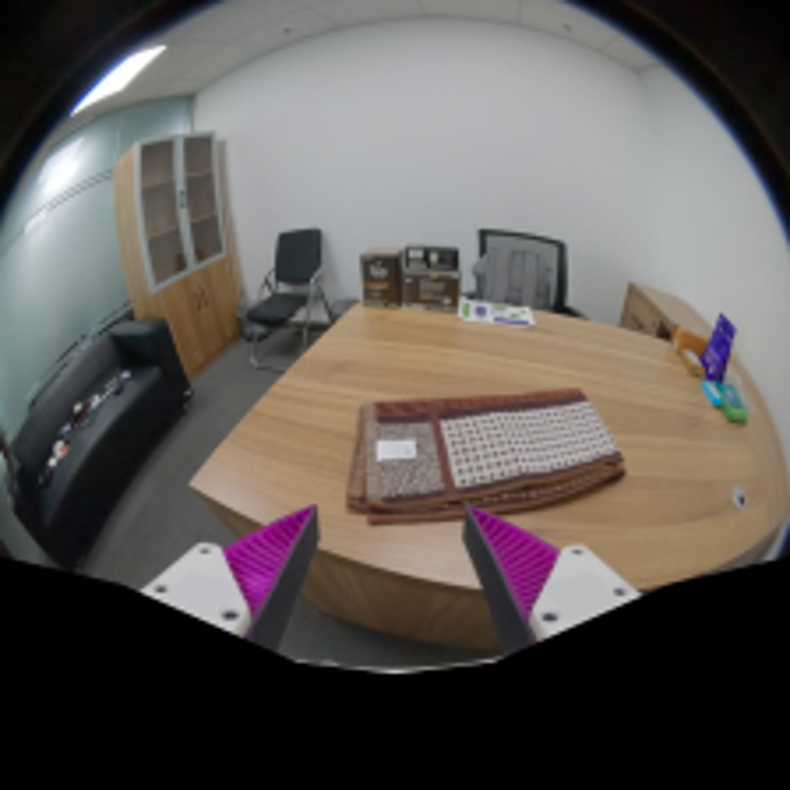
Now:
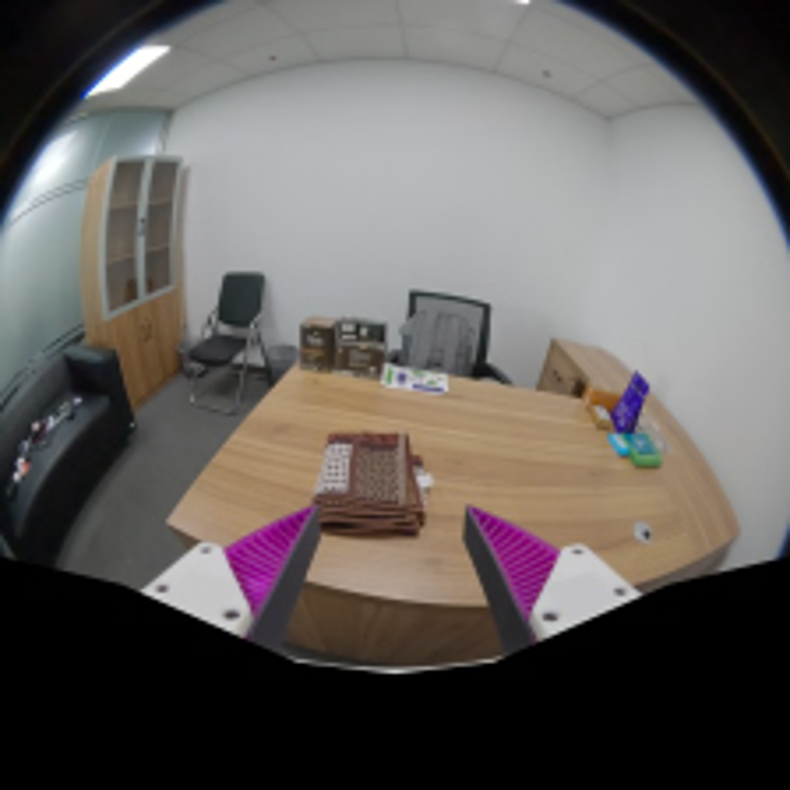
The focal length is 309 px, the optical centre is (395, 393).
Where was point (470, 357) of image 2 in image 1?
[550, 298]
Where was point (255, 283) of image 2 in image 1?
[313, 239]
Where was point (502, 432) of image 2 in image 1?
[599, 369]
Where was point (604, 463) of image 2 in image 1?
[701, 413]
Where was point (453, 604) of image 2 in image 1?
hidden
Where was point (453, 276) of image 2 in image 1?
[521, 217]
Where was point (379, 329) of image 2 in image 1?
[451, 254]
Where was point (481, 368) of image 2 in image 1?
[562, 309]
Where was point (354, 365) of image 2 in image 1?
[425, 297]
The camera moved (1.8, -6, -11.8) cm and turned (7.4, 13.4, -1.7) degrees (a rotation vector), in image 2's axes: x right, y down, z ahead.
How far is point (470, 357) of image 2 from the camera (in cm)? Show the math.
Same point in image 1: (550, 298)
Lens distortion: too large to triangulate
Depth ≈ 141.8 cm
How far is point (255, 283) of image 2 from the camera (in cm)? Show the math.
Same point in image 1: (313, 239)
Lens distortion: too large to triangulate
Depth ≈ 186.8 cm
